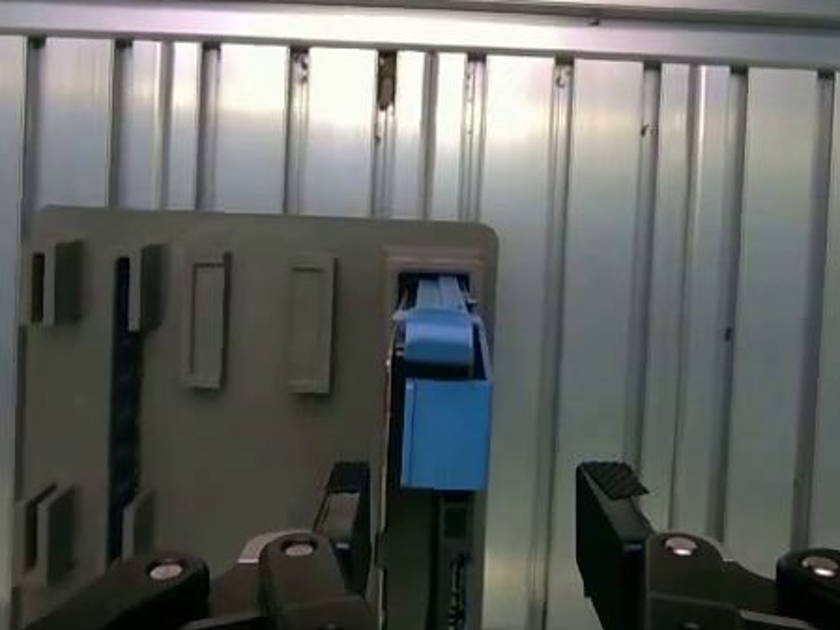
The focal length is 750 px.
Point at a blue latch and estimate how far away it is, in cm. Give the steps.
Location: (444, 339)
Edges: (404, 385), (490, 383)
Size in the image = sqrt((490 - 404)^2 + (385 - 383)^2) = 86 px
Actual size: about 2.1 cm
Distance = focal length * actual size / size in the image = 750 * 2.1 / 86 = 18.3 cm
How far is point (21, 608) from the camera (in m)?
0.337
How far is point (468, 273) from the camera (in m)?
0.309
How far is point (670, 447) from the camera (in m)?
0.339
